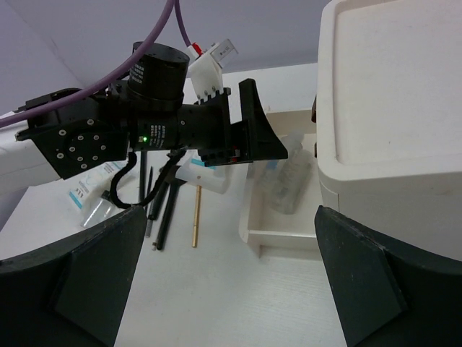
how far till the fingertips are even with the gold stick at x=196, y=215
No need to be exact. Tell me briefly.
Something like 21 cm.
Along the approach axis only, how far from the fingertips to the white tube at x=206, y=176? No need to be exact. Answer in a sentence.
I'd say 28 cm.
Operator check: the gold stick at x=196, y=215 left or right of TCP? Tell me briefly.
From what I can see, left.
What direction, left or right, puts the gripper in line with the white tube at x=206, y=176? Tell me briefly.
Left, no doubt.
